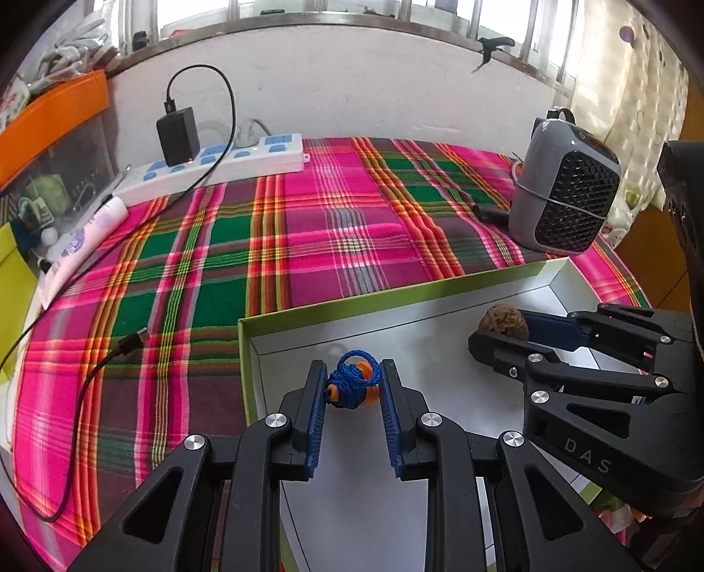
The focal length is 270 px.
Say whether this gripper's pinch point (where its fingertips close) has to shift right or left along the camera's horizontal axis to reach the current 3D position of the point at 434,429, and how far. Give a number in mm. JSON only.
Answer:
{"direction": "right", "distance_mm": 25}

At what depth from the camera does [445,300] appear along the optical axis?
0.154m

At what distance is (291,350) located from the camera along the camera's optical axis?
0.144 meters

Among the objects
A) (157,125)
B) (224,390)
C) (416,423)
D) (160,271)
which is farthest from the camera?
(157,125)

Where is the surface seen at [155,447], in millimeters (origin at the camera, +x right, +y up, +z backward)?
(-106, -80, -102)

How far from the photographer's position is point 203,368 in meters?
0.134

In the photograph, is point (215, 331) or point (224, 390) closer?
point (224, 390)

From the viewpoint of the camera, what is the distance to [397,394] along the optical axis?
0.091 metres

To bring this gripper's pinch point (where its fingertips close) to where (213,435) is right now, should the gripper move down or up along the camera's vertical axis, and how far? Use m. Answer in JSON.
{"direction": "down", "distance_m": 0.034}

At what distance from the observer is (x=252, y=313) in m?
0.158

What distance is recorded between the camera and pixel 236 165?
0.828 feet

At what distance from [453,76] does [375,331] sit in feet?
1.610

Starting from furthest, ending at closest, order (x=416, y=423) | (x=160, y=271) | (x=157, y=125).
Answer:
(x=157, y=125), (x=160, y=271), (x=416, y=423)

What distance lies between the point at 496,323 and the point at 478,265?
8.3 cm

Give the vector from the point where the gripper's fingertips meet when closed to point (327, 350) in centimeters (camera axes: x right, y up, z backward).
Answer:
(-1.3, 0.7, -1.5)

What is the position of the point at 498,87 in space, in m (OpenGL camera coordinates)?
(0.290, 0.419, -0.353)

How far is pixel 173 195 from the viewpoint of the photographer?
0.809 feet

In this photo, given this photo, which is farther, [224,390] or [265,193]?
[265,193]

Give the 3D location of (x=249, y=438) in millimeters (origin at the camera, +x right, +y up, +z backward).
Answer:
(-29, -40, -67)

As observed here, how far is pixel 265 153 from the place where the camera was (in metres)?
0.256

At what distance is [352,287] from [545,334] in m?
0.125

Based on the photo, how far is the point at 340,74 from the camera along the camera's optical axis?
0.326 metres

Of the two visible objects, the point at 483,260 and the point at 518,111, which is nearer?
the point at 483,260

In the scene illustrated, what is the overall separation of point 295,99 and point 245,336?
412 millimetres

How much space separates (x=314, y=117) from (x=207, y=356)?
0.414 m

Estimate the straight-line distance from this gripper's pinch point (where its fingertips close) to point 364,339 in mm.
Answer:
25
